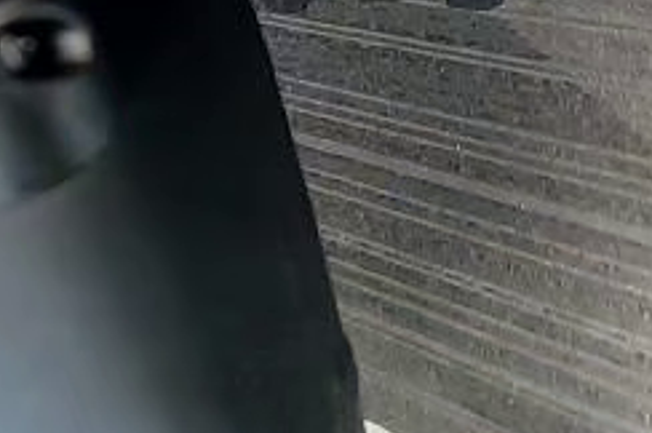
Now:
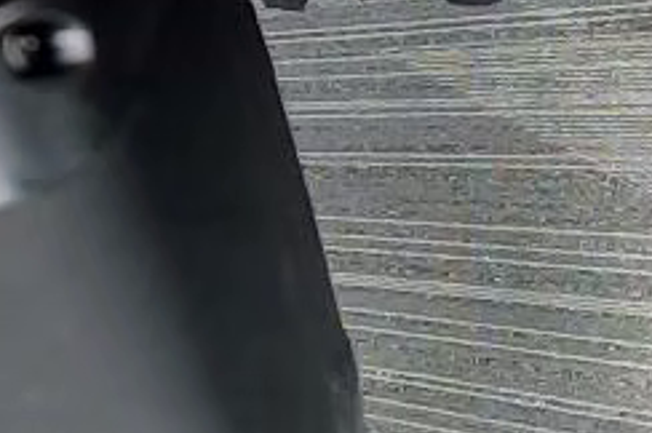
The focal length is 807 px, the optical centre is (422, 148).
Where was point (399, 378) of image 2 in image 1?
[357, 243]
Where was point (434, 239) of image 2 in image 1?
[413, 121]
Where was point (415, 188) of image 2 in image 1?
[406, 71]
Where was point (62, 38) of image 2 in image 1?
on the gripper
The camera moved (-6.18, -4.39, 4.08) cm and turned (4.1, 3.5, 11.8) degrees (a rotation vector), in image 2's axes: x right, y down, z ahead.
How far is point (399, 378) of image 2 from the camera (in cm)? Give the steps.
Match in image 1: (357, 243)
Lens distortion: small
With the camera's turn undone = (357, 243) rotated by (-4.1, -3.5, -11.8) degrees = (334, 319)
Shift in x = 334 − 399 = -65 px
Pixels from centre = 334 − 422 = -88 px
Depth = (focal length × move right − pixels from centre × move ahead) / shift = (807 × (-6.18) − (-88) × 4.08) / (-65) = (-4987.26 − (-359.04)) / (-65) = -4628.22 / (-65) = 71.2 cm
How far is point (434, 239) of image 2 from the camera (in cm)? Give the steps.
Match in image 1: (413, 121)
Lens distortion: small
With the camera's turn undone = (413, 121) rotated by (-4.1, -3.5, -11.8) degrees = (365, 186)
Shift in x = 365 − 434 = -69 px
Pixels from centre = 365 − 422 = -57 px
Depth = (focal length × move right − pixels from centre × move ahead) / shift = (807 × (-6.18) − (-57) × 4.08) / (-69) = (-4987.26 − (-232.56)) / (-69) = -4754.7 / (-69) = 68.9 cm
